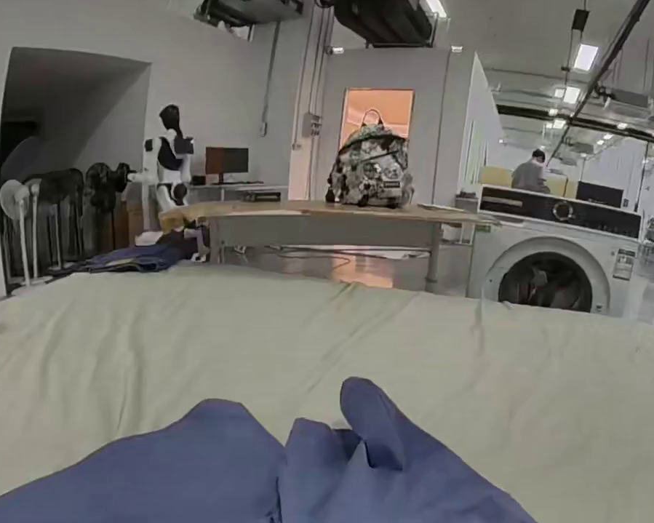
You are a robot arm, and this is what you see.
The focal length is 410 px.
The depth at the point at (409,137) is 6.3 m.
Straight-line distance, the point at (206,157) to the point at (452,234): 4.8 m.
The camera is separated from the point at (266,124) by 6.4 m.
The segment joining the point at (580,139) and the point at (532,97) has a length of 1.4 m.
